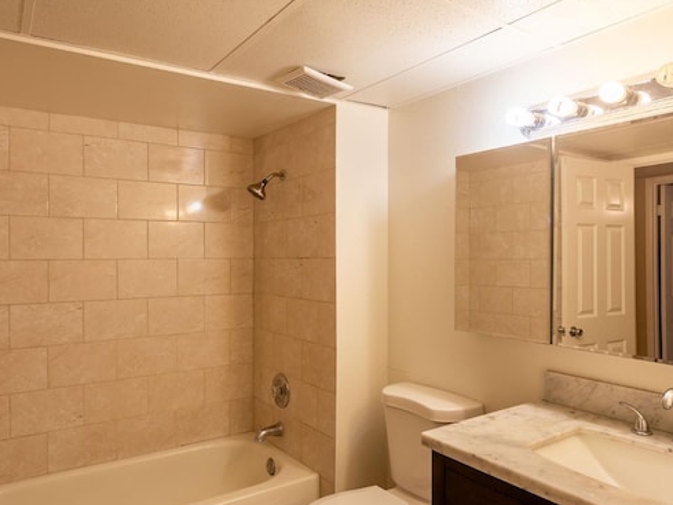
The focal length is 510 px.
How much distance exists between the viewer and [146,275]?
2.74 metres

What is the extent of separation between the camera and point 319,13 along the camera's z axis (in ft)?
5.19

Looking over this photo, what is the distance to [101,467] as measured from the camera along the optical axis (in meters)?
2.57

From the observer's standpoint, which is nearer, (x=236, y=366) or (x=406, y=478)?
(x=406, y=478)

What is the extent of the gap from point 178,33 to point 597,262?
1.58 meters

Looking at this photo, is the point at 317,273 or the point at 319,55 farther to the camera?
the point at 317,273

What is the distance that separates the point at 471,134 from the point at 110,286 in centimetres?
192

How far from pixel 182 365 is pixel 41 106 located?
4.82 feet

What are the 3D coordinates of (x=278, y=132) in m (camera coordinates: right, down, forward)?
(-0.32, -0.66, 2.84)

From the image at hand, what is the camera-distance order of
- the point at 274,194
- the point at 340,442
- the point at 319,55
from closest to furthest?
the point at 319,55 → the point at 340,442 → the point at 274,194

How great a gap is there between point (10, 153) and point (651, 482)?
2.82 m

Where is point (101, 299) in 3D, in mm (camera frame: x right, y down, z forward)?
(-1204, 240, 2620)

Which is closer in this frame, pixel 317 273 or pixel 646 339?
pixel 646 339

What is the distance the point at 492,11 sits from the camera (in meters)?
1.57

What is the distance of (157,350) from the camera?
9.07 feet

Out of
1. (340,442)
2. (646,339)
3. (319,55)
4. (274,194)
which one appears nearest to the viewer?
(646,339)

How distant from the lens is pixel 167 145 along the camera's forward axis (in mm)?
2804

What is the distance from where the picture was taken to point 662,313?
1.54 meters

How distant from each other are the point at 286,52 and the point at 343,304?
1.14 metres

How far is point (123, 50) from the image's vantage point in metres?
1.84

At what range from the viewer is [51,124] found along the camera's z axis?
250 cm

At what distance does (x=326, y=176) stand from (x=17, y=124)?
58.1 inches

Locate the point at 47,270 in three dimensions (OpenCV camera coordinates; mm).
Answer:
(-1406, 88, 2493)
